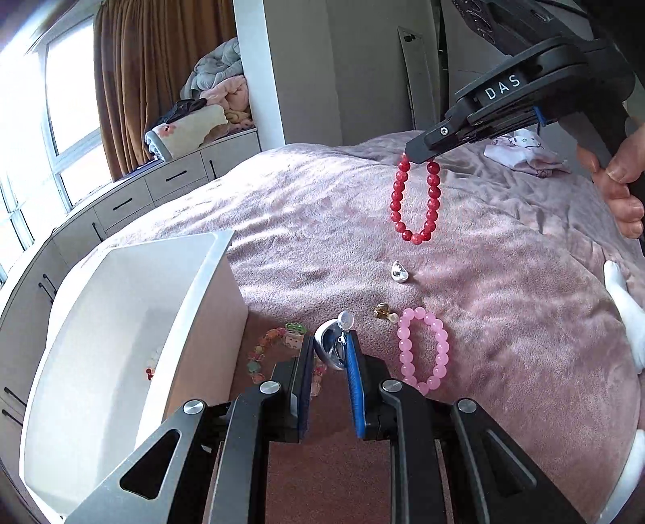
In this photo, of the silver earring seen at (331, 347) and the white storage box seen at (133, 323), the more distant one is the white storage box.
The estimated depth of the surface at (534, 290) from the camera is 210 mm.
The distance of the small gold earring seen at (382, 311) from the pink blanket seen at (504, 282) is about 152 mm.
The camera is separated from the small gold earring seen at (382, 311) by 239 mm.
